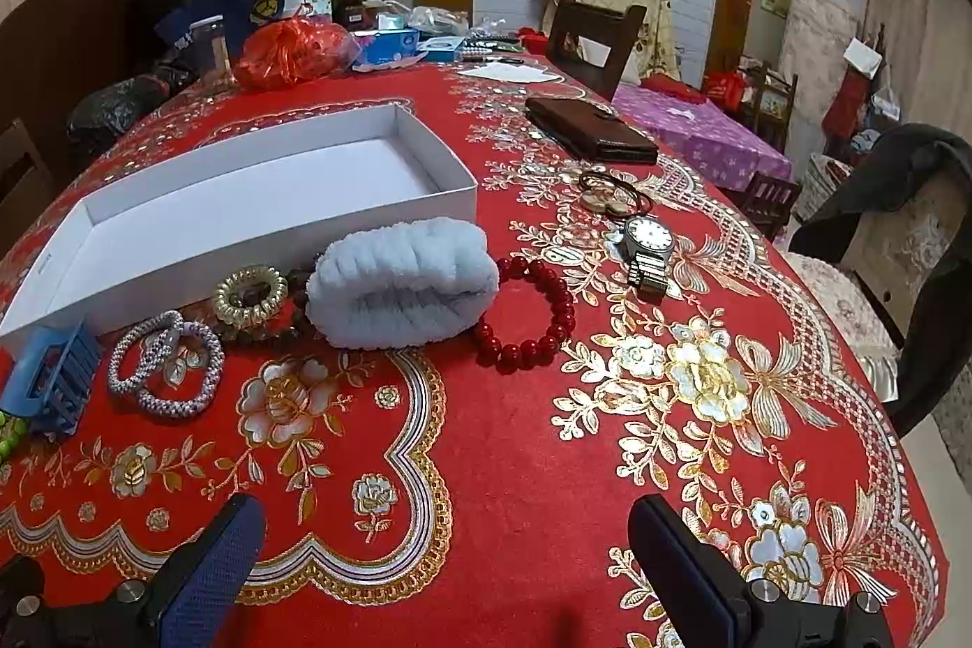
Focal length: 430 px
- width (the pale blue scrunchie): 53 millimetres
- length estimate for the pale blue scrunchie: 78 millimetres
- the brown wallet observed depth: 354 millimetres
